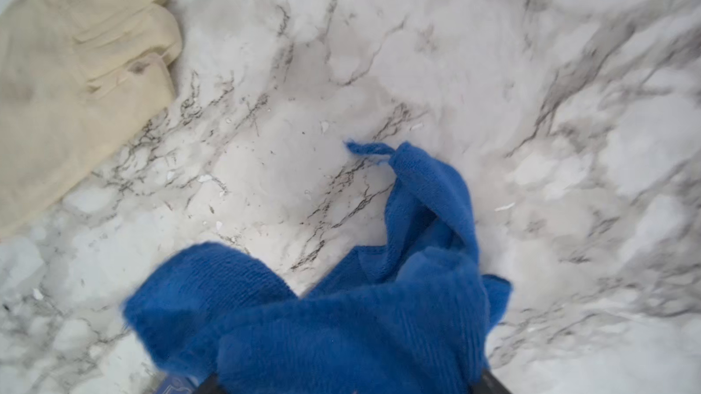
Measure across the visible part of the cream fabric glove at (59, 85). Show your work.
Physical span ≈ 13.1 cm
Opposite edges: (0, 16), (115, 150)
Span in the image = √((115 − 0)² + (150 − 16)²) = 177 px
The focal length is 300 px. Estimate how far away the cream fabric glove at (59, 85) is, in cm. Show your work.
Distance from the camera = focal length × physical span ÷ span in the image = 300 × 13.1 ÷ 177 = 22.2 cm
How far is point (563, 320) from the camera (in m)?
0.168
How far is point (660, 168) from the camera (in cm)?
15.4
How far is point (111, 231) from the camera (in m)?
0.234
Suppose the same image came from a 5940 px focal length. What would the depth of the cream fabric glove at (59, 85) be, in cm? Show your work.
Distance from the camera = focal length × physical span ÷ span in the image = 5940 × 13.1 ÷ 177 = 439.6 cm
